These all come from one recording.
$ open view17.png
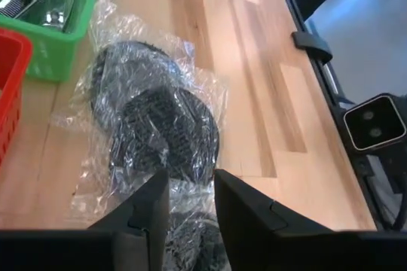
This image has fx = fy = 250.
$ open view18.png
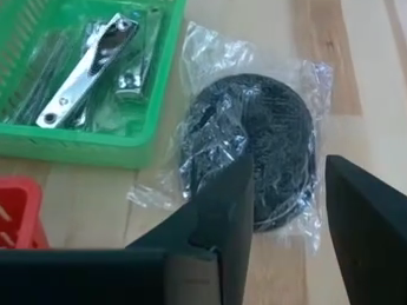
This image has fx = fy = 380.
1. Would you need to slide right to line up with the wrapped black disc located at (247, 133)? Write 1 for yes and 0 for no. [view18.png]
0
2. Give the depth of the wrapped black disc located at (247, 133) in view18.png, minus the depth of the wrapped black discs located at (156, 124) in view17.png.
43 millimeters
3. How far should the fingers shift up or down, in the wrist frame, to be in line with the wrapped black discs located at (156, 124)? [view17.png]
6 millimeters up
